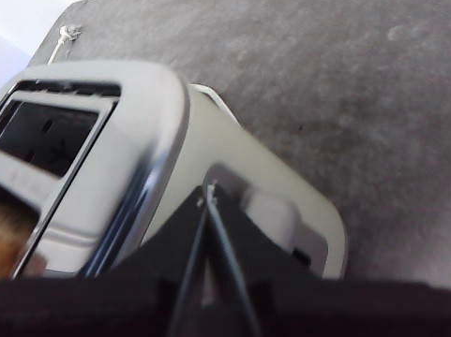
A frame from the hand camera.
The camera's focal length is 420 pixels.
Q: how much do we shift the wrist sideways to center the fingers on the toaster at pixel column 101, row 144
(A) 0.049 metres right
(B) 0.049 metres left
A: (B)
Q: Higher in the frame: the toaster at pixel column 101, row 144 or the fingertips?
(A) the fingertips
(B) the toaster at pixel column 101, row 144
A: (B)
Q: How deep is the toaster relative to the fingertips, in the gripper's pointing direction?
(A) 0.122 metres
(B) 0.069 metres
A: (B)
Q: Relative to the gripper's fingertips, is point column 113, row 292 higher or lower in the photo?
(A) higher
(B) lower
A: (B)
